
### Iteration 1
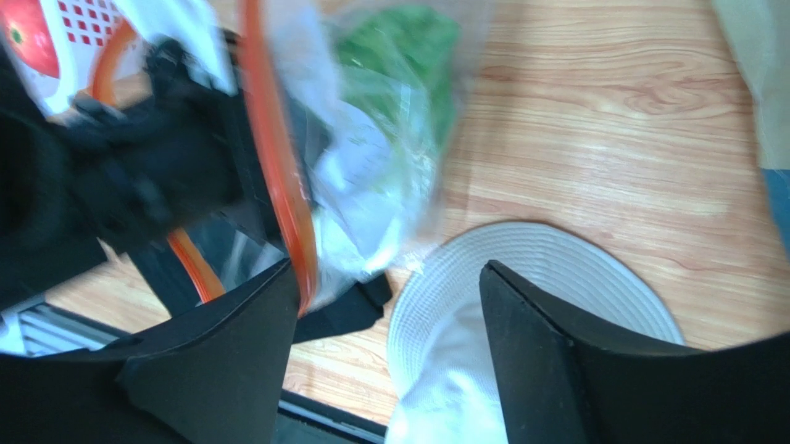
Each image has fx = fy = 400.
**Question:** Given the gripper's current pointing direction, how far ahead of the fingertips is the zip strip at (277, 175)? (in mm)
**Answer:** Approx. 19mm

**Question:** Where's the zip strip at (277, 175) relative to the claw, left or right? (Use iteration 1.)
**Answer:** Left


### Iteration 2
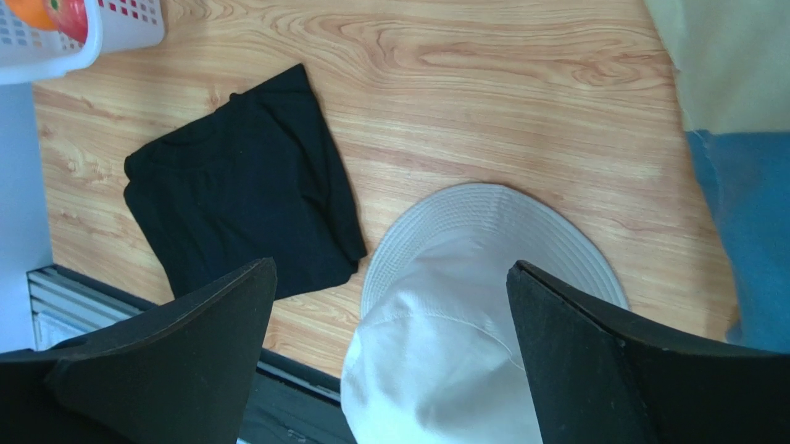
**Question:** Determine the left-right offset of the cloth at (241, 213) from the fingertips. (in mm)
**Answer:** Left by 165mm

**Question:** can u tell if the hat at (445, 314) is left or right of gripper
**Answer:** Right

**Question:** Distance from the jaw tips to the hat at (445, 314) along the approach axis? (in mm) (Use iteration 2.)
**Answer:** Approx. 31mm

